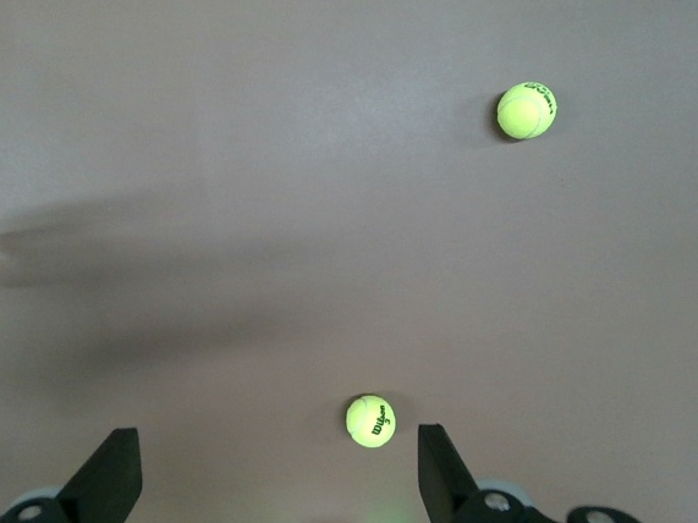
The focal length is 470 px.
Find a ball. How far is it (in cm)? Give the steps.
Location: (526, 106)
Endpoints: (498, 110), (556, 110)
Apparent size = 556 - 498 = 58 px
Physical size: about 6.8 cm
Depth = focal length * physical size / apparent size = 470 * 6.8 / 58 = 55.1 cm
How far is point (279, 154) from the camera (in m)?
0.620
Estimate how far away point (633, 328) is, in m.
0.671
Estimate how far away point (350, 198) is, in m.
0.632
